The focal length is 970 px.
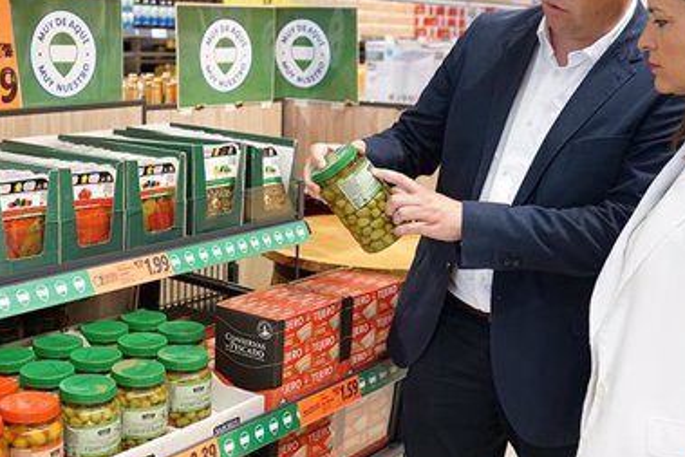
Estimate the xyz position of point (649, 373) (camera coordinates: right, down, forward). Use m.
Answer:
(0.45, 0.22, 1.49)

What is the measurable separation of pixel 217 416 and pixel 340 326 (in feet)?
1.49

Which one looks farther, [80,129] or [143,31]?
[143,31]

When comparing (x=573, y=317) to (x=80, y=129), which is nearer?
(x=573, y=317)

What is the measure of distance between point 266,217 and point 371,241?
1.46ft

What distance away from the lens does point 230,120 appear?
3.64 m

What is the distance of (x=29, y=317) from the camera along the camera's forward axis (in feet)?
7.09

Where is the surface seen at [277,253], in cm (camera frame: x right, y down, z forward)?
(-20, 8, 291)

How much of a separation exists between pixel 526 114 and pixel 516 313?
0.42 metres

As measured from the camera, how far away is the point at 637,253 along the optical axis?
153cm

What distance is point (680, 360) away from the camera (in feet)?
4.82

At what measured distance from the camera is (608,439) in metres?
1.56

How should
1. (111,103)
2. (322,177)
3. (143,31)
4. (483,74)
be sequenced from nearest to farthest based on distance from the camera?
(322,177) → (483,74) → (111,103) → (143,31)

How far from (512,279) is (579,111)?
0.35m

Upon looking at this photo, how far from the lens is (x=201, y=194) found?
2054 mm

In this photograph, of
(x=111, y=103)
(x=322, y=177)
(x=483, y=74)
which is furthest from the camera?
(x=111, y=103)

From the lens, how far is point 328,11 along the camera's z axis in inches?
137

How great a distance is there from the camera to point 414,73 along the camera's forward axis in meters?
5.58

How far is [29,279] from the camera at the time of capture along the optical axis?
170 centimetres

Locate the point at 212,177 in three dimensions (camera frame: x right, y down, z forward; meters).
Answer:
(-0.28, -0.11, 2.09)

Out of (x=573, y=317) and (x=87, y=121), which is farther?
(x=87, y=121)

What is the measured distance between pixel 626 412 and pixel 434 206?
1.75ft

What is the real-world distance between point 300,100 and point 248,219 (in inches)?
68.3
